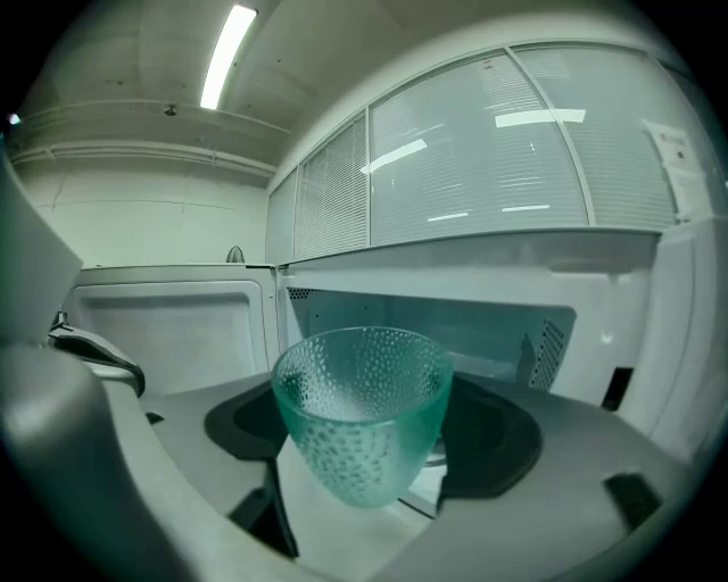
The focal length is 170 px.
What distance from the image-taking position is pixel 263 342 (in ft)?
0.716

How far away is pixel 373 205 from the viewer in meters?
1.001

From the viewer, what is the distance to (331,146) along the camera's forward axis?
1.293 m

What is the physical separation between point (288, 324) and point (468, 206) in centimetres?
81.1

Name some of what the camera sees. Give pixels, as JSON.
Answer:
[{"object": "cup", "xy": [362, 415]}]

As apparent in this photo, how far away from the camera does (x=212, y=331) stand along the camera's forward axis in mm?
183

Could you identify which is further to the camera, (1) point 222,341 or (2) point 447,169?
(2) point 447,169

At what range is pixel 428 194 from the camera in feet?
2.507

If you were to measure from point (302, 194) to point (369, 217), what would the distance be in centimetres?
108.4

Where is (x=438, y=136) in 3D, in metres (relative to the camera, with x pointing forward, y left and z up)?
(0.683, -0.390, 0.798)

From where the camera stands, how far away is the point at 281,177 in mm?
2058

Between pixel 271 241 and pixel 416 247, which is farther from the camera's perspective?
pixel 271 241

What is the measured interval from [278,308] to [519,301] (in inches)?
10.14

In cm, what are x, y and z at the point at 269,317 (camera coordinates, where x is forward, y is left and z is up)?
(22.2, 13.3, -4.0)

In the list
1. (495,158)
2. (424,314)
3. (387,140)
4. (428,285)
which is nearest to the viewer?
(428,285)

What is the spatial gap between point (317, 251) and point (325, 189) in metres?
0.553

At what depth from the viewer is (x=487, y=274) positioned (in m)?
0.069

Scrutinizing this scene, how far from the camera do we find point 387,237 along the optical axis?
3.110ft
